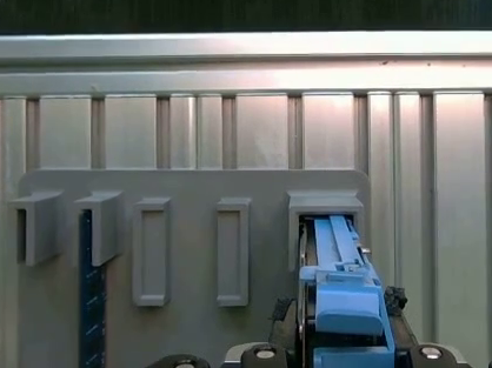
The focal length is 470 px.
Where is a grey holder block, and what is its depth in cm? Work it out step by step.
Position in the image: (232, 209)
Endpoints: (233, 199), (233, 306)
Span in the image = 306 - 199 = 107 px
Actual span ≈ 6.0 cm
Distance = focal length * actual span / span in the image = 470 * 6.0 / 107 = 26.4 cm
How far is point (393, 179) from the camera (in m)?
0.28
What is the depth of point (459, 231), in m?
0.28
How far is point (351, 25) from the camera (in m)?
1.11
